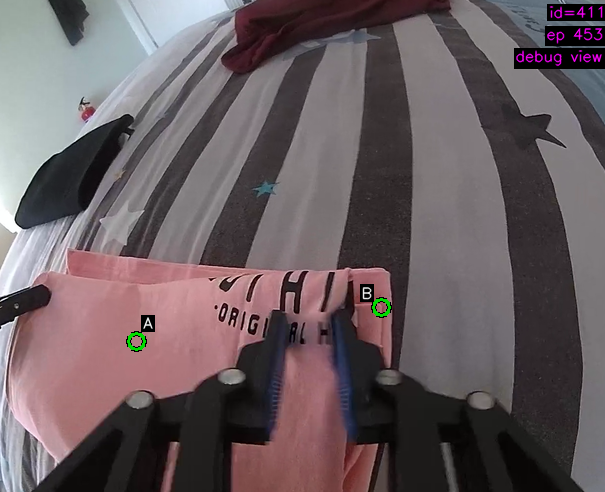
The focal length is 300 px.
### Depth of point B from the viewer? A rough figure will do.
134 mm

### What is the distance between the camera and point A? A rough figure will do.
156 mm

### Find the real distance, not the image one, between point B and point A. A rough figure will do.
140 mm

